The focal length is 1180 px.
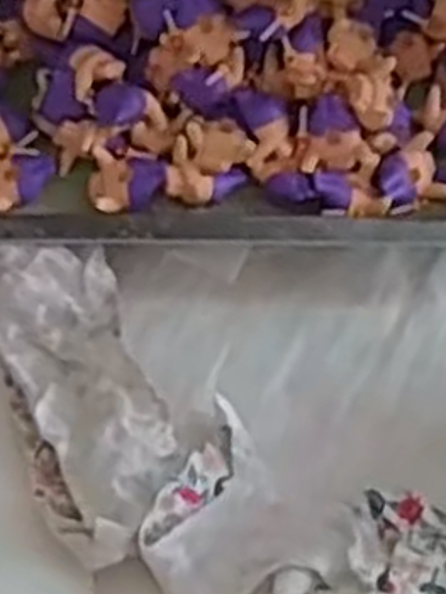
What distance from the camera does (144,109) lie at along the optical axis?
0.453m

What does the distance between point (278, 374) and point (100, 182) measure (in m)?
0.100

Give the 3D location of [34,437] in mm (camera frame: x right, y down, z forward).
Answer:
(-65, 48, 403)

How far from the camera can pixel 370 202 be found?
0.452 meters

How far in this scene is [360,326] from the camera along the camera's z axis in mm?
454

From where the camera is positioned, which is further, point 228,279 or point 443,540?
point 228,279

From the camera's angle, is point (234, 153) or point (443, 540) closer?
point (443, 540)

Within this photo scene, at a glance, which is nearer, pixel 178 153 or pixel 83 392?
pixel 83 392

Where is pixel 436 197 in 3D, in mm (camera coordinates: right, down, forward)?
(83, -39, 465)

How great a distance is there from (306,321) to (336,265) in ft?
0.093

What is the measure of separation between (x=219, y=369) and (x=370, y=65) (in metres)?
0.129

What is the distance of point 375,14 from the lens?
47.7 centimetres

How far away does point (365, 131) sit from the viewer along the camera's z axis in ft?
1.487

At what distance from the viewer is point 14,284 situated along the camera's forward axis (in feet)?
1.394

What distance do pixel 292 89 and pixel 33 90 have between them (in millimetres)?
103

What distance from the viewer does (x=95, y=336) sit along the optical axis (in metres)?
0.417

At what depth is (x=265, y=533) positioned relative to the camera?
394 mm

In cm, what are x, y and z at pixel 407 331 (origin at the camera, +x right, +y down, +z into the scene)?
(7.0, 1.3, 45.4)

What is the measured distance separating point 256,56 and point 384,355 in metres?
0.127

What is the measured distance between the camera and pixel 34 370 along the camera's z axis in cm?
41.3

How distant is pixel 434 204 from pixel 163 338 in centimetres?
11.9
